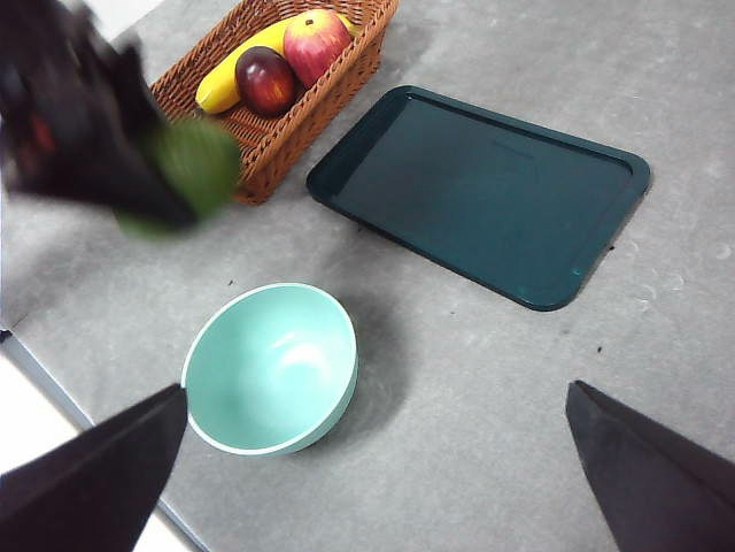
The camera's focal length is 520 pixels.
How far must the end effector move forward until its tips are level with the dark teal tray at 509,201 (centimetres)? 32.0cm
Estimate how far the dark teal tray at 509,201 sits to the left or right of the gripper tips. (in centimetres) right by 11.0cm
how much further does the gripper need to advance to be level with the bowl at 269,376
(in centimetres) 23.2cm
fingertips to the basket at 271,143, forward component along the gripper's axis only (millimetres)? 358mm
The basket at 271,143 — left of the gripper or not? yep
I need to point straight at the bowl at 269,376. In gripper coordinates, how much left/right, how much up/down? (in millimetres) left by 81mm, down by 141mm
